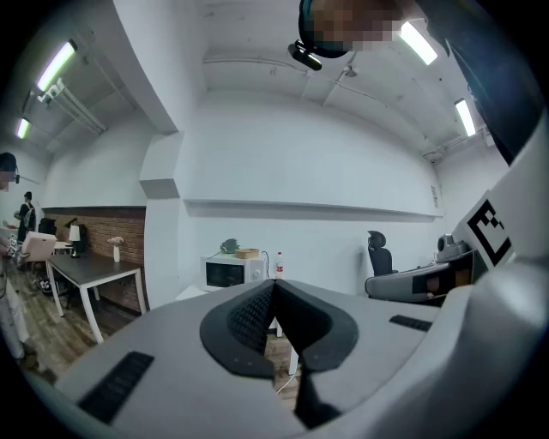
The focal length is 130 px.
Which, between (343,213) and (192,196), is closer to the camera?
(192,196)

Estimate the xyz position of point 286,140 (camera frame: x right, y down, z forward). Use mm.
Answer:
(147, -851, 1281)

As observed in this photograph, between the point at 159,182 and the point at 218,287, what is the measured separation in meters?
1.016

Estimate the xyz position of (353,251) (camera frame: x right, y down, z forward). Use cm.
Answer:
(97.4, 40.5, 140.0)

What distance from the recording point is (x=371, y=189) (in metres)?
1.380

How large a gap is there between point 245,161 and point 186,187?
61.9cm

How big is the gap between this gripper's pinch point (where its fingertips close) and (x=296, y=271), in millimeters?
1292

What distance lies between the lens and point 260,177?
118.6 cm

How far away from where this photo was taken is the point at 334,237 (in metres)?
1.380

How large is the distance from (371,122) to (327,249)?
237.5cm

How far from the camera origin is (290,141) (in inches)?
50.63

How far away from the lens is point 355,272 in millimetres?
1374

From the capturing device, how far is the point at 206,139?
1151 mm

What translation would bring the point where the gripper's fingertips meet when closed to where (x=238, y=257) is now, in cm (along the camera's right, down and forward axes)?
(-23.1, 19.5, 67.3)

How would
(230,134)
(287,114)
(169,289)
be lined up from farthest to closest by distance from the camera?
(287,114)
(230,134)
(169,289)

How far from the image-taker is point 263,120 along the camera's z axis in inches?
50.23

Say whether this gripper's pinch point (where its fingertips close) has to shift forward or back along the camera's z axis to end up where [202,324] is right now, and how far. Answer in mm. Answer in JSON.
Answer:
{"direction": "back", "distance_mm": 67}

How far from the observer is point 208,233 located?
47.44 inches

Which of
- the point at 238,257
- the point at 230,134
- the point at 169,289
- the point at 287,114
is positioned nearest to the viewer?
the point at 238,257

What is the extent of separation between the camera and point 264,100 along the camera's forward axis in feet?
4.367

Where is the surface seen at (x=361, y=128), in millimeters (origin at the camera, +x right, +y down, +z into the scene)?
(1360, -1396, 1534)

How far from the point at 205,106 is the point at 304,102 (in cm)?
130.9

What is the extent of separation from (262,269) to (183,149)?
1253 mm

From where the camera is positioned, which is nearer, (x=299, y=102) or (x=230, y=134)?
(x=230, y=134)

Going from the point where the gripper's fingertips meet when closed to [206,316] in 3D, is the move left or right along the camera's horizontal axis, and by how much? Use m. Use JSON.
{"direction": "left", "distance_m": 0.040}

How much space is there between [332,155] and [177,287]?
2.112 meters

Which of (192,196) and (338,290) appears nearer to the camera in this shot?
(192,196)
